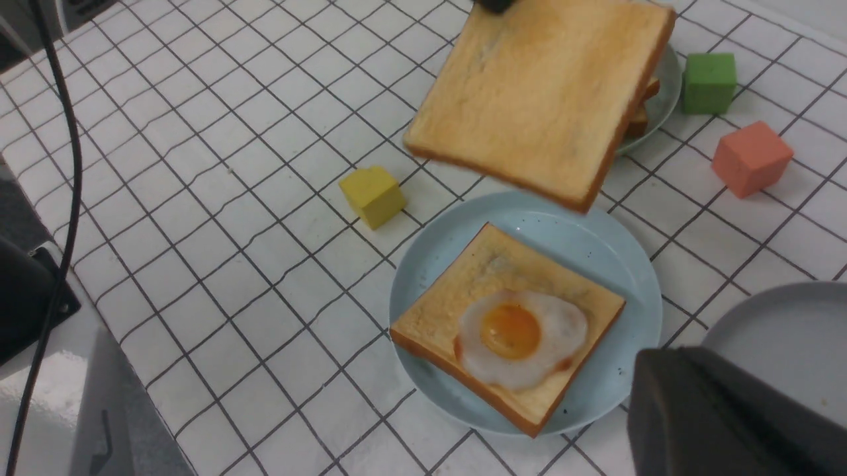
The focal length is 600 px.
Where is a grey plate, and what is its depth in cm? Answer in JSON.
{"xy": [781, 334], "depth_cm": 39.3}
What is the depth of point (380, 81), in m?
0.578
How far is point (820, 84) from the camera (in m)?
0.496
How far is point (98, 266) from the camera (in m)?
0.511
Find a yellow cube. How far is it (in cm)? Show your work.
Position in the image: (368, 186)
Edges: (357, 170), (390, 217)
Size in the image = sqrt((390 - 357)**2 + (217 - 170)**2) = 57 px
Real size ~ 4.6 cm
Depth = focal length * real size / size in the image = 600 * 4.6 / 57 = 48.4 cm
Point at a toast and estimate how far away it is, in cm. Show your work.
Position in the image: (498, 265)
Edges: (442, 274), (579, 369)
Size in the image = sqrt((579 - 442)**2 + (369 - 274)**2) = 167 px
Real size ~ 11.3 cm
Depth = focal length * real size / size in the image = 600 * 11.3 / 167 = 40.6 cm
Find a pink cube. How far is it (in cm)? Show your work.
Position in the image: (754, 154)
Edges: (726, 135), (774, 183)
Size in the image = sqrt((774 - 726)**2 + (183 - 135)**2) = 68 px
Real size ~ 5.2 cm
Depth = focal length * real size / size in the image = 600 * 5.2 / 68 = 45.9 cm
